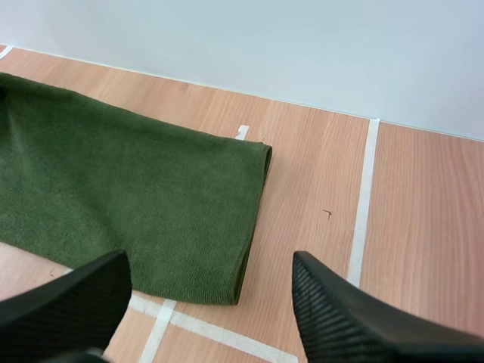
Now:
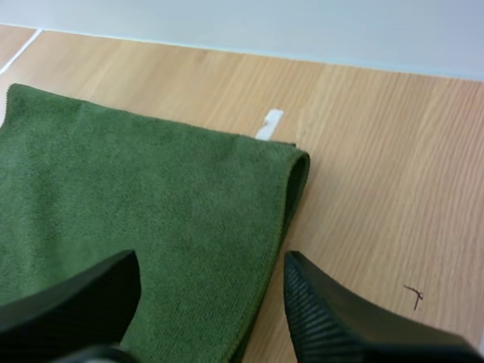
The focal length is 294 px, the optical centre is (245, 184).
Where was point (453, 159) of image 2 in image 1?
[339, 152]
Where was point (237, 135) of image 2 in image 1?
[227, 138]
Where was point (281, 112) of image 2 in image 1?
[247, 126]
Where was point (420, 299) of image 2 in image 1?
[330, 214]
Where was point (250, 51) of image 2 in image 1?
[221, 87]
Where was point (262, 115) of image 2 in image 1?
[235, 128]
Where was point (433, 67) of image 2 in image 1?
[327, 107]
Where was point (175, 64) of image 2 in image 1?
[164, 90]
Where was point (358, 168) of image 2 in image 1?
[295, 157]
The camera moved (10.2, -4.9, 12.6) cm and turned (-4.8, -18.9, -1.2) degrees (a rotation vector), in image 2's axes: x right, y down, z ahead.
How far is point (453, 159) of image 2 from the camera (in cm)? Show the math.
Match in image 1: (339, 152)
Lens distortion: small
With the camera's turn undone = (339, 152) rotated by (4.8, 18.9, 1.2) degrees = (467, 122)
Parallax in y = 122 - 159 = -37 px
Pixels from centre = 122 - 184 = -62 px
Depth = (focal length * move down - pixels from centre * move ahead) / parallax = (294 * (-4.9) - (-62) * 12.6) / (-37) = (-1440.6 - (-781.2)) / (-37) = -659.4 / (-37) = 17.8 cm
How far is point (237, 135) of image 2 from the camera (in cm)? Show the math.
Match in image 1: (227, 138)
Lens distortion: small
With the camera's turn undone = (227, 138) rotated by (4.8, 18.9, 1.2) degrees = (328, 111)
Parallax in x = 328 - 237 = 91 px
Pixels from centre = 328 - 245 = 83 px
Depth = (focal length * move right - pixels from centre * move ahead) / parallax = (294 * 10.2 - 83 * 12.6) / 91 = (2998.8 - 1045.8) / 91 = 1953 / 91 = 21.5 cm
